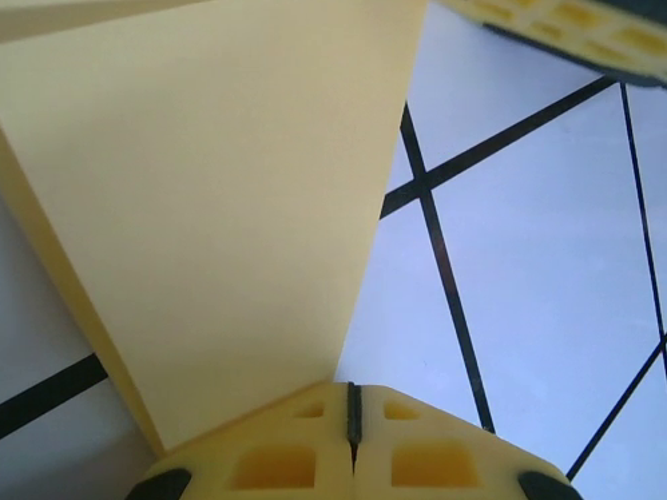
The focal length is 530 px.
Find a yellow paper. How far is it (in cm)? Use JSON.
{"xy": [202, 146], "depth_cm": 7.8}
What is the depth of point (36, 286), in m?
0.07
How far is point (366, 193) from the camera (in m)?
0.10
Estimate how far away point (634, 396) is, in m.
0.18
